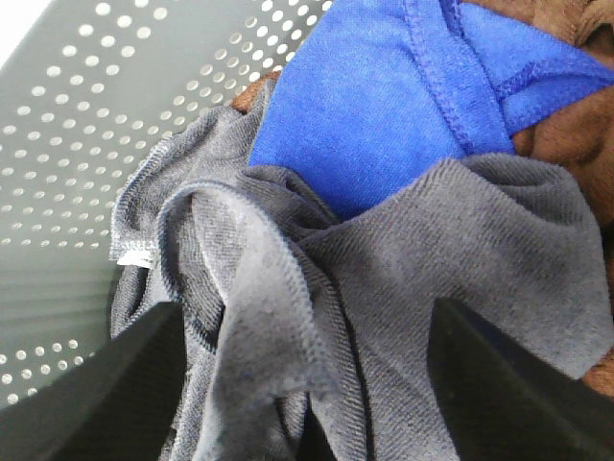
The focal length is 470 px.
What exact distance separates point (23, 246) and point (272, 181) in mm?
136

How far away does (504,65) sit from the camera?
18.3cm

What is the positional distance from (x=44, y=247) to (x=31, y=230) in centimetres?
1.7

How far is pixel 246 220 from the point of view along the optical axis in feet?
0.489

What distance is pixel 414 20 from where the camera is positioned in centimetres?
19.3

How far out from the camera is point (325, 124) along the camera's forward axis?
210mm

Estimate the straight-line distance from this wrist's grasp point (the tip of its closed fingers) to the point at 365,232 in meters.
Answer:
0.046

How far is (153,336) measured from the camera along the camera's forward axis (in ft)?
0.320

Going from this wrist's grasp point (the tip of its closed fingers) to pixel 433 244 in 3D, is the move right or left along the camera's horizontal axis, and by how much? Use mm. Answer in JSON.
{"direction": "right", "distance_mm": 39}

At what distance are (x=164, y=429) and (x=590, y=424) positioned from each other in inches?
3.28

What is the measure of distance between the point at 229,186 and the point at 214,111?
0.385 feet

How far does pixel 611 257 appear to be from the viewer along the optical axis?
0.163 meters

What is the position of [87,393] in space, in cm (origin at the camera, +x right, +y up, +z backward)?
(-3.5, -3.0, -7.7)

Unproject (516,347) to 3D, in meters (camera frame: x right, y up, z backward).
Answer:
(0.041, -0.027, -0.093)

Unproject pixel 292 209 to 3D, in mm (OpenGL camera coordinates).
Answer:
(-5, 0, -186)

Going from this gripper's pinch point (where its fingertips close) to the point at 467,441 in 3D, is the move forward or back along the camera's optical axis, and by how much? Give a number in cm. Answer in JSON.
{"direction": "back", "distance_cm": 2.2}

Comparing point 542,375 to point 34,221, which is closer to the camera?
point 542,375

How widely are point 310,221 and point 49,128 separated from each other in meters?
0.116

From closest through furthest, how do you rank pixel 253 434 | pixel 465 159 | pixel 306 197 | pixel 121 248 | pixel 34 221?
pixel 253 434 < pixel 465 159 < pixel 306 197 < pixel 34 221 < pixel 121 248

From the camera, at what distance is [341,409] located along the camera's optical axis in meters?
0.165

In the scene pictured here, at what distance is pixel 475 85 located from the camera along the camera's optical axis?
18.8cm

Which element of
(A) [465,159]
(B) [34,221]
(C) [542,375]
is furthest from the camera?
(B) [34,221]

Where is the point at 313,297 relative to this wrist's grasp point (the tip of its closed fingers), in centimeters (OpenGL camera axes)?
(0.3, 0.2, -4.2)

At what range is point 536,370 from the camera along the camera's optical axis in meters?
0.084

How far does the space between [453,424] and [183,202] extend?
108mm

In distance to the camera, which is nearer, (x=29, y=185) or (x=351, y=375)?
(x=351, y=375)

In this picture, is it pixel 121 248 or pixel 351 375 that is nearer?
pixel 351 375
